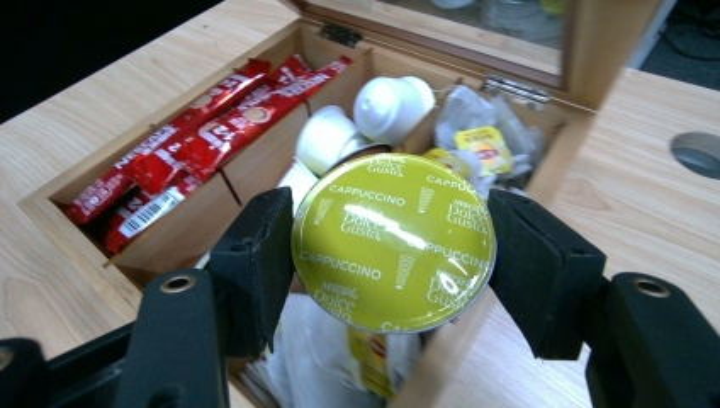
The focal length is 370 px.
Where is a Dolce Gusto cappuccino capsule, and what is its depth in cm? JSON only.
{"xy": [393, 233], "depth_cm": 8.4}
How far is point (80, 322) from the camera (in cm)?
23.3
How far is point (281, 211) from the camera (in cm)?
8.6
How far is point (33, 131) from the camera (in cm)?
35.6
